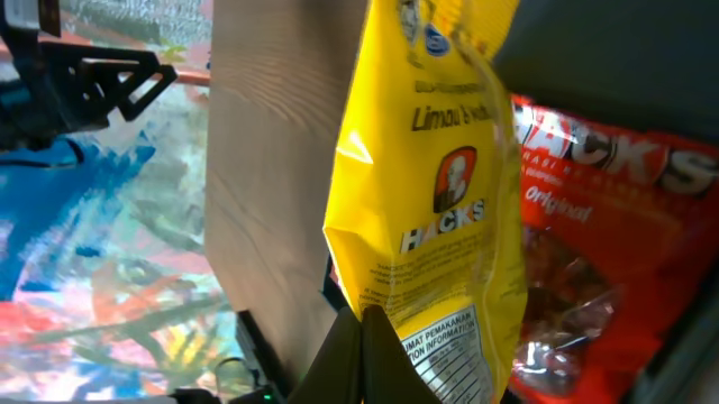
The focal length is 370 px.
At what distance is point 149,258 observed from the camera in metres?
1.213

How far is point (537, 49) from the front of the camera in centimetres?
21.8

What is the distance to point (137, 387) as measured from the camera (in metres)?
1.422

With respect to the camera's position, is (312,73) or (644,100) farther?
(312,73)

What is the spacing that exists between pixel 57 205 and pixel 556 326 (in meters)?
1.252

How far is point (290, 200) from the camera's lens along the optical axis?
517mm

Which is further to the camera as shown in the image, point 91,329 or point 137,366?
point 137,366

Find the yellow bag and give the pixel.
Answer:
(433, 178)

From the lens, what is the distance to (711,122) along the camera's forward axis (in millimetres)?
158

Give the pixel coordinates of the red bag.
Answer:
(594, 225)

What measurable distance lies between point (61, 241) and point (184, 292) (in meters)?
0.427

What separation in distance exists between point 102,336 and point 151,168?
637 millimetres

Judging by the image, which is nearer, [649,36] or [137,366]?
[649,36]

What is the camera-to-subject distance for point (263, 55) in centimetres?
56.9

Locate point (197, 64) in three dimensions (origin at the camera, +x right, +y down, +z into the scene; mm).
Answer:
(-464, -396, 1056)

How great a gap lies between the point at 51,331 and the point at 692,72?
156.4 cm

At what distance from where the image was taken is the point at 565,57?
206 mm

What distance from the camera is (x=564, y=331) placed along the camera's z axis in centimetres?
16.1

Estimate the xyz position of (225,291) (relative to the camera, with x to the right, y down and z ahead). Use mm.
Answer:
(-301, 209, 835)
